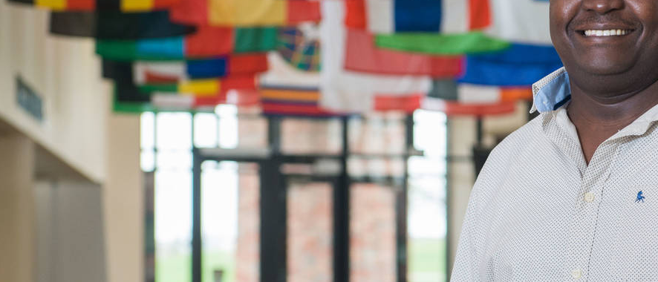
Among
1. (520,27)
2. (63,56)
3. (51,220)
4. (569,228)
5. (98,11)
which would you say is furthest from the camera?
(51,220)

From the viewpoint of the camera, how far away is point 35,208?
40.6 feet

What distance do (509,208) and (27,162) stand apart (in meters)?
8.38

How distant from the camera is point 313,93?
1240cm

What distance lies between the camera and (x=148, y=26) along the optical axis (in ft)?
24.5

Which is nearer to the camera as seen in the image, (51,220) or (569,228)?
(569,228)

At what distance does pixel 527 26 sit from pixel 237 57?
3.62 m

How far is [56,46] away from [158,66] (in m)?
1.51

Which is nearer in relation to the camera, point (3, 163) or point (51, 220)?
point (3, 163)

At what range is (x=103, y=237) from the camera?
46.5ft

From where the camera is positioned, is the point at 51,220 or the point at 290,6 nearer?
the point at 290,6

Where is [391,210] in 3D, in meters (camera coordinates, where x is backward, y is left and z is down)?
(-16.38, -0.77, 0.86)

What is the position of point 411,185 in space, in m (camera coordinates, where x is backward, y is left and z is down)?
(-16.51, -1.02, 0.55)

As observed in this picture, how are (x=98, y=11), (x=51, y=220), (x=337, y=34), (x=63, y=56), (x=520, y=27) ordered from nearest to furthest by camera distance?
(x=520, y=27) → (x=98, y=11) → (x=337, y=34) → (x=63, y=56) → (x=51, y=220)

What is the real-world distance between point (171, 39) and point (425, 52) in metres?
2.03

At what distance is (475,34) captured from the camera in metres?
7.00

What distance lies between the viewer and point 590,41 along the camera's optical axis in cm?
177

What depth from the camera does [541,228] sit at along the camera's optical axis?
180cm

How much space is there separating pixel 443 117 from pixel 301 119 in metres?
1.83

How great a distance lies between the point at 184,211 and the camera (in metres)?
15.9

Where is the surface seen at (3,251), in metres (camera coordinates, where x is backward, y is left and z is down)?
(-10.05, 2.39, 0.81)

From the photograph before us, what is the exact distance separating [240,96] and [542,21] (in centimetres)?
709

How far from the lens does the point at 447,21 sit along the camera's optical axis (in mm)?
5961
